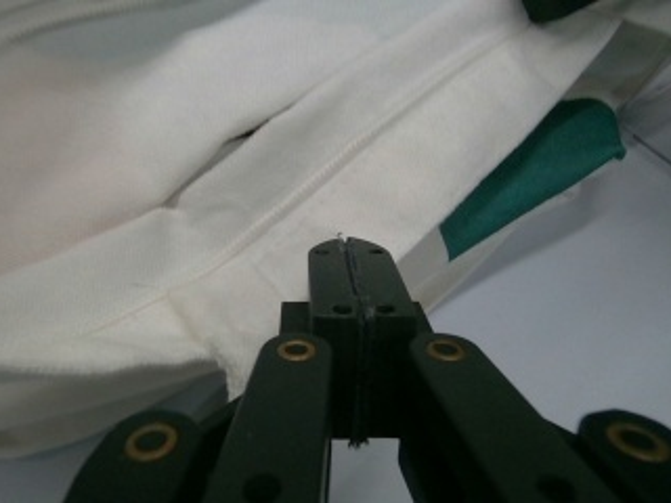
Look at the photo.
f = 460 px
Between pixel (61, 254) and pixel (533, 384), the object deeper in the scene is pixel (533, 384).
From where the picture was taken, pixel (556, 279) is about 18.0 cm away.
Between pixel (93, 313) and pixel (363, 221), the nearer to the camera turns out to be pixel (93, 313).
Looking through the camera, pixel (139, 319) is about 9.9 cm away.
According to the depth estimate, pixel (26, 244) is 10.0 cm from the camera.
